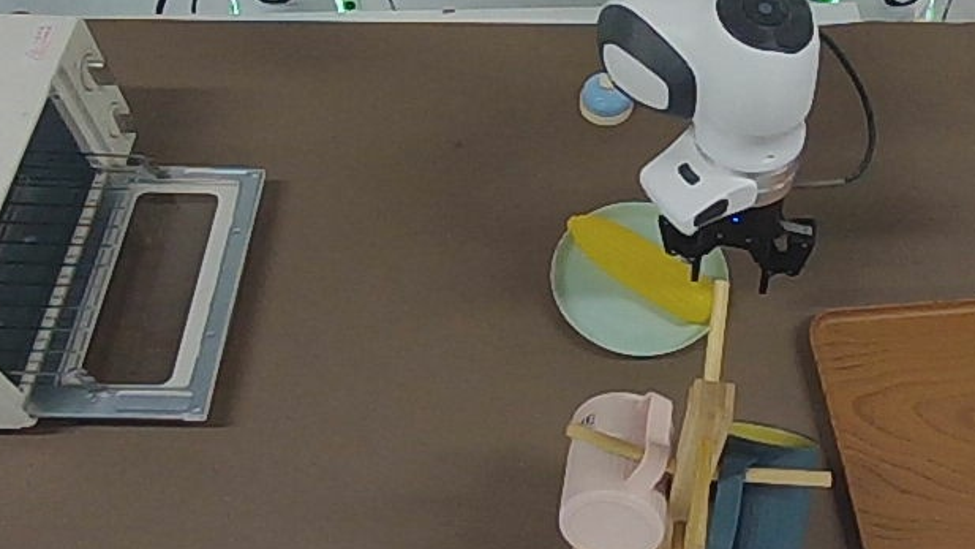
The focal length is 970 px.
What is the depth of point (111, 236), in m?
0.990
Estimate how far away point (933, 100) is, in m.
1.173
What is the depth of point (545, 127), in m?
1.144
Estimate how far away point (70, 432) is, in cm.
91.3
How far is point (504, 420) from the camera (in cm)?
93.1
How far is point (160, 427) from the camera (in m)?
0.919
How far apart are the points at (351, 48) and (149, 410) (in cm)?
51.3
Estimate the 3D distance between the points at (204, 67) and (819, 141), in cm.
74.6
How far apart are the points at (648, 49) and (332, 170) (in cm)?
52.1
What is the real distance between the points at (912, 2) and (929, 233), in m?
0.416
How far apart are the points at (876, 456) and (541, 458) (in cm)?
31.2
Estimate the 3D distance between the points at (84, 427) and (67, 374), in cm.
5.4
